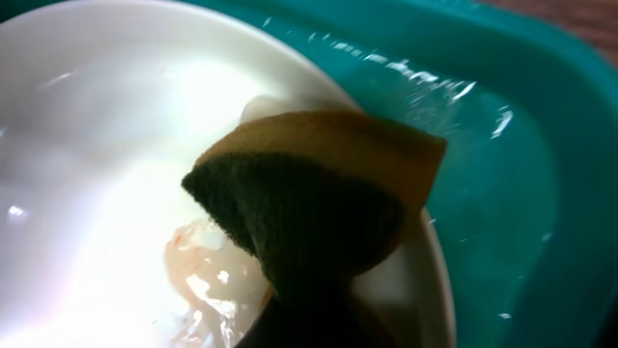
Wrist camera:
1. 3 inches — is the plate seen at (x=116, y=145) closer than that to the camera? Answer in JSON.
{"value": false}
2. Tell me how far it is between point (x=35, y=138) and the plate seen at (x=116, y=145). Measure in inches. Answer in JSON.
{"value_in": 1.1}
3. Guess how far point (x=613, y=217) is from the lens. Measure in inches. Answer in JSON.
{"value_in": 3.1}
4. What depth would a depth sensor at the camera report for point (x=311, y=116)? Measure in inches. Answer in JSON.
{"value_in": 3.6}
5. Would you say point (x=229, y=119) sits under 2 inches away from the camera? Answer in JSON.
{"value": false}
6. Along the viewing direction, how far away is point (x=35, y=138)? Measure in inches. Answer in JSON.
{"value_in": 4.2}
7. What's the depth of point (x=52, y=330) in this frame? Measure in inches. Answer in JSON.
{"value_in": 4.4}
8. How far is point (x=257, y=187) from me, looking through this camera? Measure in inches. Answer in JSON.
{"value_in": 3.5}
